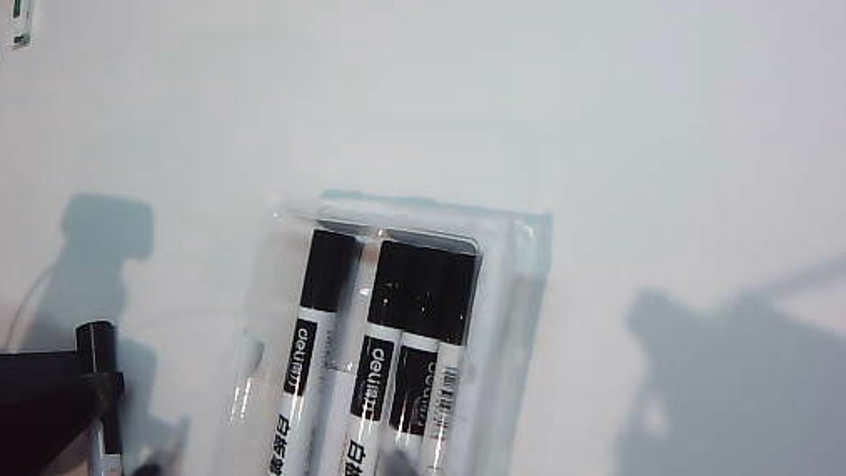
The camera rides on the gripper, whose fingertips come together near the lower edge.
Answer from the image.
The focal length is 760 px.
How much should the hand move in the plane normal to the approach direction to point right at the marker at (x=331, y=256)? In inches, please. left by 0.1 inches / down by 4.0 inches
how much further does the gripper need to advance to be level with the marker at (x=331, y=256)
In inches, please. 6.8 inches
